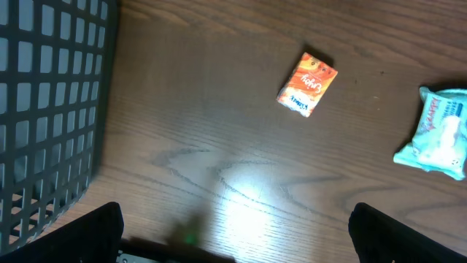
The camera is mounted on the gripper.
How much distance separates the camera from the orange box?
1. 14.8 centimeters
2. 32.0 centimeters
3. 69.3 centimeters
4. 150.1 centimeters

2.

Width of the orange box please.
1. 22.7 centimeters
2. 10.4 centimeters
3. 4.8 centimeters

3.

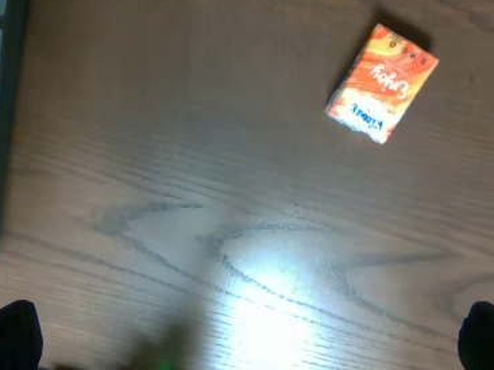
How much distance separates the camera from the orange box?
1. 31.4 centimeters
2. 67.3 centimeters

1.

